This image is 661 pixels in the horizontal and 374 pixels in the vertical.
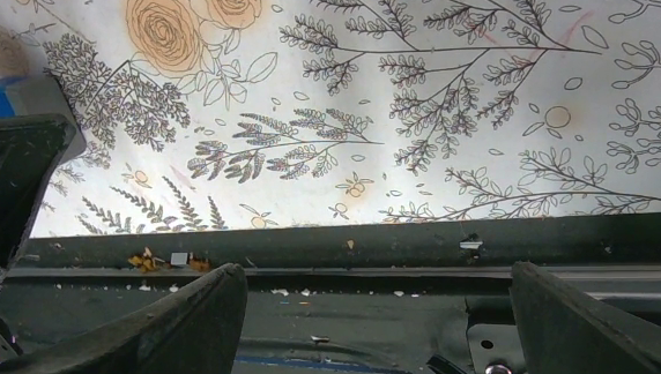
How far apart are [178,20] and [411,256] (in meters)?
0.160

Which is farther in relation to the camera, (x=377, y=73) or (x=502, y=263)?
(x=502, y=263)

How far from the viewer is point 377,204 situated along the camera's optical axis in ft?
0.775

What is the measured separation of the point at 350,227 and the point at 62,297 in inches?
9.98

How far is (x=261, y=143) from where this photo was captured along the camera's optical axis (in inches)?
9.64

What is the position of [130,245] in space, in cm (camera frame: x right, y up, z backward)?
(-13.7, -4.1, -35.7)

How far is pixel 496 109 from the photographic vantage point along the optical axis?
0.191 m

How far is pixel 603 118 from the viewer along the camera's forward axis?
0.577 feet

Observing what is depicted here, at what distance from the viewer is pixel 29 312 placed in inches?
16.79

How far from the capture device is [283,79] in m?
0.222

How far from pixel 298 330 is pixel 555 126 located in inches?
7.73

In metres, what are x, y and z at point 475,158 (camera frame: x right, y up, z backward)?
(0.061, 0.012, -0.204)

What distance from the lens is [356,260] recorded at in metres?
0.283

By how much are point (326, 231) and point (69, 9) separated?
16.3 cm

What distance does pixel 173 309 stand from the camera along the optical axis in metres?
0.106

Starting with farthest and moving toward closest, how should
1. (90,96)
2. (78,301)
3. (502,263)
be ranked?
(78,301)
(90,96)
(502,263)

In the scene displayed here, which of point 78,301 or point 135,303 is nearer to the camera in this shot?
point 135,303

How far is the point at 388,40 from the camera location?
195 millimetres

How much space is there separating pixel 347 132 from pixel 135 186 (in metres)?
0.141

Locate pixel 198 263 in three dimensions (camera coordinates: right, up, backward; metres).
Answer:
(-0.086, -0.051, -0.334)

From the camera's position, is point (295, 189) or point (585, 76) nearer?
point (585, 76)

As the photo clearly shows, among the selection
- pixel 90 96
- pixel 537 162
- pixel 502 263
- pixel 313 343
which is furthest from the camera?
pixel 313 343

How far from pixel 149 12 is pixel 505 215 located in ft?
0.591
